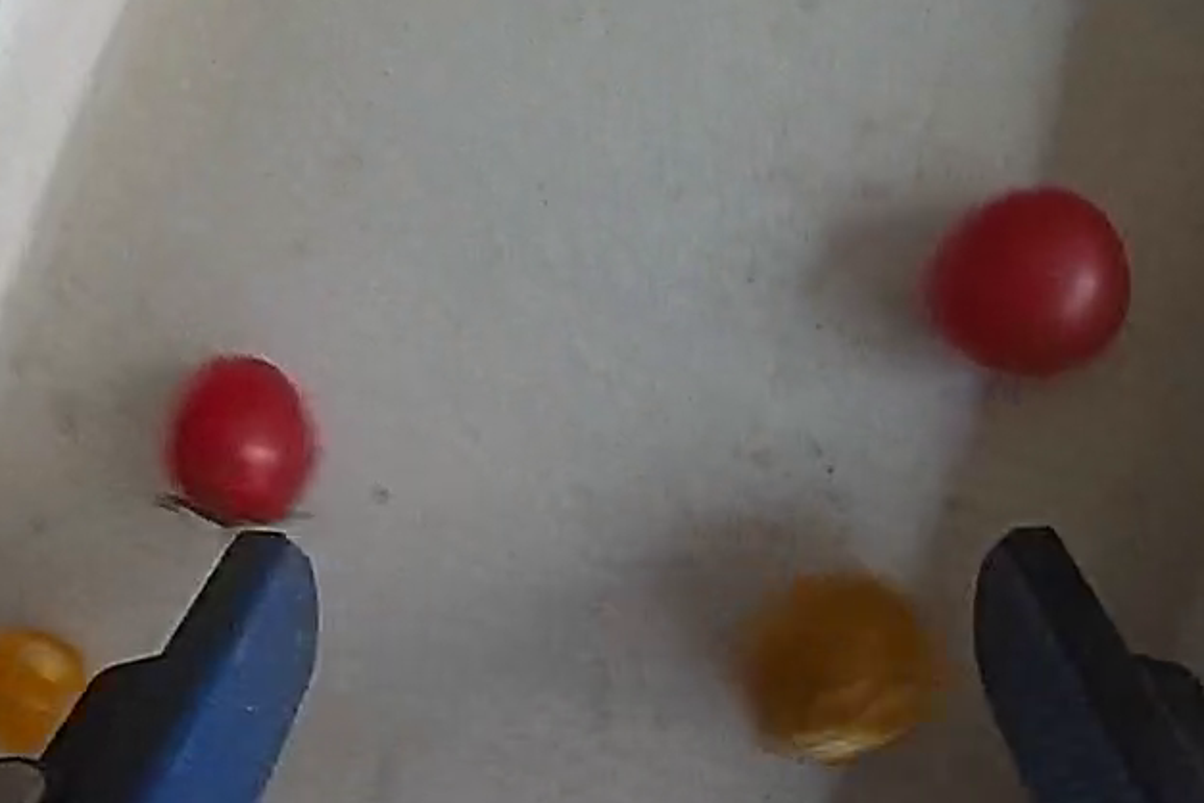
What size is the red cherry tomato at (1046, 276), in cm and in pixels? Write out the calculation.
Actual span ≈ 2.4 cm
Edges: (937, 331), (1121, 239)
Span in the image = sqrt((1121 - 937)^2 + (331 - 239)^2) = 206 px
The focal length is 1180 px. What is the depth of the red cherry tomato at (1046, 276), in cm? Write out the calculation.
Depth = focal length * actual span / span in the image = 1180 * 2.4 / 206 = 13.7 cm
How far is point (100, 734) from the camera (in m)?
0.08
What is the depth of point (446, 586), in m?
0.16
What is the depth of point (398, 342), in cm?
17.0
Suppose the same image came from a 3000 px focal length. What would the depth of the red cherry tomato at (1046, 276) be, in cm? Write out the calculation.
Depth = focal length * actual span / span in the image = 3000 * 2.4 / 206 = 35.0 cm
